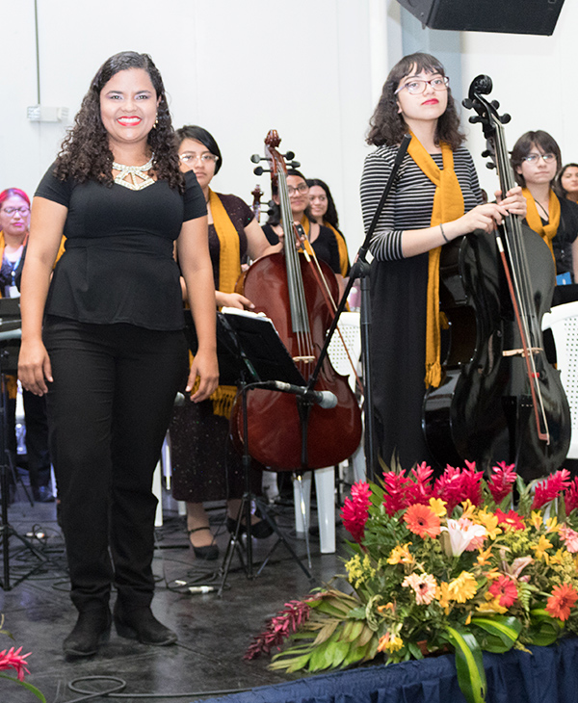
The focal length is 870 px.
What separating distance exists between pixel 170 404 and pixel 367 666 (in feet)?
2.72

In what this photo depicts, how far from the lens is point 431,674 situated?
1.38 m

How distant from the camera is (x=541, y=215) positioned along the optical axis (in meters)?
3.34

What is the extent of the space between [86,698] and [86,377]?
2.17 feet

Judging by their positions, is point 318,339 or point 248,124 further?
point 248,124

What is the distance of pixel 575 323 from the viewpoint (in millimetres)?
2652

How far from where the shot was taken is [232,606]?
2297mm

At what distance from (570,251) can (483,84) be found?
4.36ft

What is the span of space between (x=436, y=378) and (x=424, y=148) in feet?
2.07

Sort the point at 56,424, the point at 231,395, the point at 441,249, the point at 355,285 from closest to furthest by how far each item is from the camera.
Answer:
the point at 56,424
the point at 441,249
the point at 231,395
the point at 355,285

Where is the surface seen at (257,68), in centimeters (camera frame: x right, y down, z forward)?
(-23, -208, 641)

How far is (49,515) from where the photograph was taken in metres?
3.96

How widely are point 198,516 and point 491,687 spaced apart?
5.65 feet

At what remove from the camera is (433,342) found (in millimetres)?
2291

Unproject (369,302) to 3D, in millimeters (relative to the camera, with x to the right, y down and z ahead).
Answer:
(185, -112, 2004)

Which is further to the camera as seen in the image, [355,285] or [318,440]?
[355,285]

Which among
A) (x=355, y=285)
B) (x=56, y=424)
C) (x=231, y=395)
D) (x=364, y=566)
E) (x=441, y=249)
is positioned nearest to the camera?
(x=364, y=566)

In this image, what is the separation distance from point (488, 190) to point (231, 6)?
2.58 meters

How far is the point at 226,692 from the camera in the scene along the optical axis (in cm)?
161

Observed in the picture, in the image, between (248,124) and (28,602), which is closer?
(28,602)

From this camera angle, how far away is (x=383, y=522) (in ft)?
4.98

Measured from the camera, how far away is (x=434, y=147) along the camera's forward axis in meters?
2.40

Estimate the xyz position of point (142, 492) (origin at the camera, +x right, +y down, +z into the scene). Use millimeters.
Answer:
(-342, 328, 2025)
